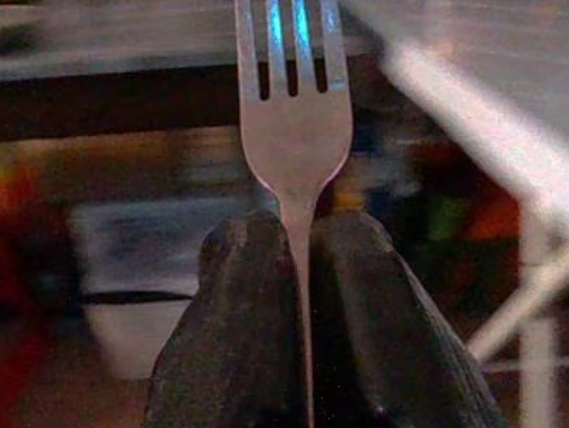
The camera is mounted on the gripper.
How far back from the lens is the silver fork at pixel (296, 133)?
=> 4.3 inches.
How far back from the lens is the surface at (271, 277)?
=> 2.9 inches.
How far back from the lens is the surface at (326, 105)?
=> 4.4 inches.
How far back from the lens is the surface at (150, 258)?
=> 41.1 inches.
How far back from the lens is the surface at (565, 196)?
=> 12.1 inches.
